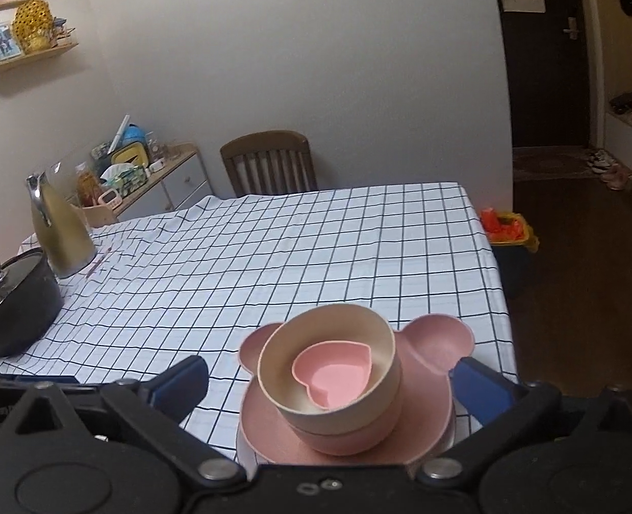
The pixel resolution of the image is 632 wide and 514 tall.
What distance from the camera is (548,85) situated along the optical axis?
234.5cm

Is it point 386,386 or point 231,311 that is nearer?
point 386,386

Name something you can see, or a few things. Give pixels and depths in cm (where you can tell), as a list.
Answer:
- white black-gridded tablecloth (290,250): 66.8 cm
- cream round bowl (326,409)
- pink bear-eared plate (438,347): 35.5 cm
- small pink heart-shaped bowl (336,378): 31.3 cm
- pink round bowl (346,439): 26.7 cm

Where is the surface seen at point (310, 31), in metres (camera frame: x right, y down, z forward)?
(-0.027, -0.821, 1.208)

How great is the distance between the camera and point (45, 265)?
667mm

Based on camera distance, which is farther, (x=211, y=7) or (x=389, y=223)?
(x=211, y=7)

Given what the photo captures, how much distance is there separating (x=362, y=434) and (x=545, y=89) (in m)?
3.10

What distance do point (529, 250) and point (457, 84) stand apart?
69.1cm

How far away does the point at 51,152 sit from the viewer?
1123 millimetres

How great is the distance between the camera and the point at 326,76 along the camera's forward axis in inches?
51.10

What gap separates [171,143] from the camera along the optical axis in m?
1.58

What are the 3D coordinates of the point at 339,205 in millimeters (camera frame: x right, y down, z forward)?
(48, -107, 781)

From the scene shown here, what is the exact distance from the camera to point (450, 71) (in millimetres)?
1190

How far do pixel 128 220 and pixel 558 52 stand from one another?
3.06 metres

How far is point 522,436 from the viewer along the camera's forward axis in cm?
6.3

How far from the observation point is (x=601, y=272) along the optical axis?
1389mm

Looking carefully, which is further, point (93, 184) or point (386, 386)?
point (93, 184)

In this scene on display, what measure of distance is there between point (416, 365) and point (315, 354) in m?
0.10
